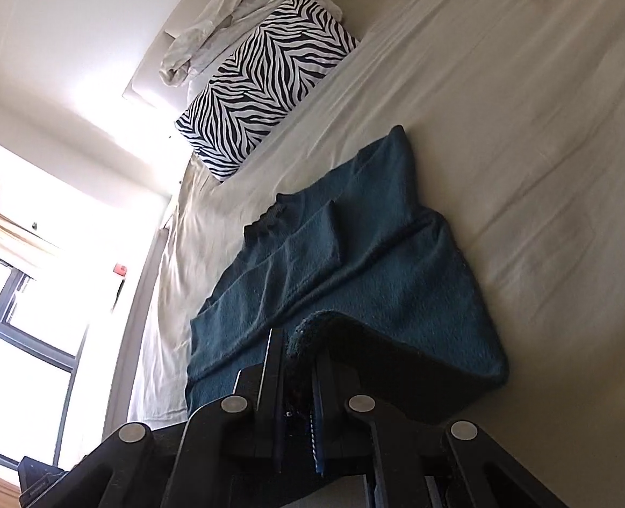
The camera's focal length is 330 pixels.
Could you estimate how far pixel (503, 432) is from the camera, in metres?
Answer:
0.175 m.
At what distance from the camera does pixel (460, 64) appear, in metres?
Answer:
0.368 m.
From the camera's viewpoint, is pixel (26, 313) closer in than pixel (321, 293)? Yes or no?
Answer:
No.
